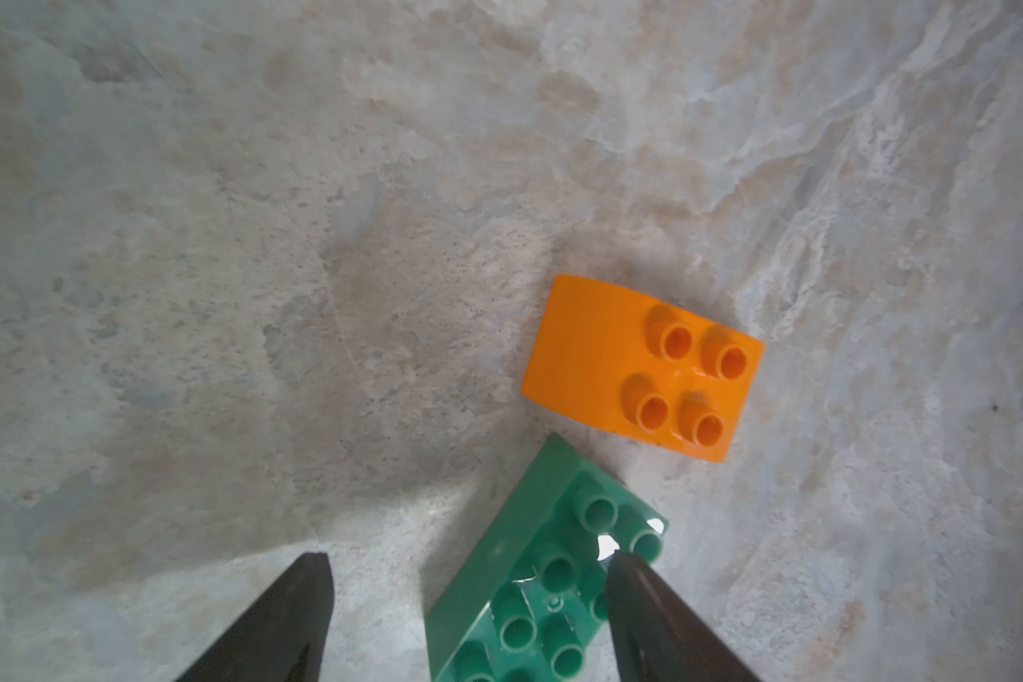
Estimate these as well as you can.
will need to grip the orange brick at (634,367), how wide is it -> 1.2 inches
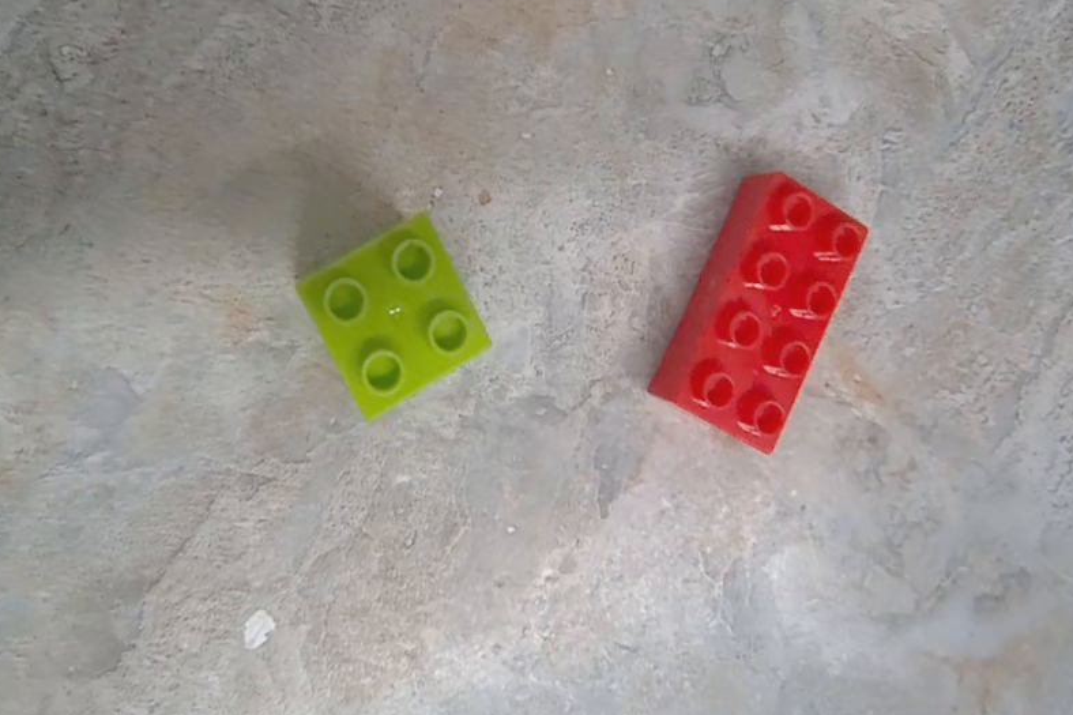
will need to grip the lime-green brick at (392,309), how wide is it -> 1.2 inches
